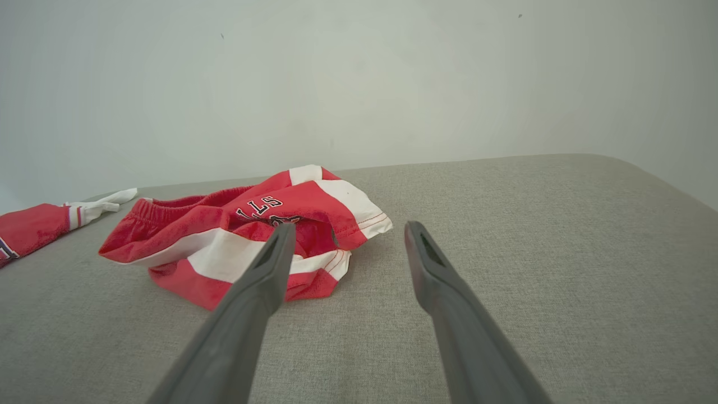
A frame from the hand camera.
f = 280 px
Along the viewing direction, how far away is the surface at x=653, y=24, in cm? 46.0 centimeters
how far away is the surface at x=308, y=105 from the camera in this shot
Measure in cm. 60.8 centimeters
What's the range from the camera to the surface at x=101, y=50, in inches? 23.3 inches
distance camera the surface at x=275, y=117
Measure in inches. 24.8 inches
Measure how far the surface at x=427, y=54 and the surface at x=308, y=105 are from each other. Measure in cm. 26.7 centimeters
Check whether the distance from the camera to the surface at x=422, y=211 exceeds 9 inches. Yes
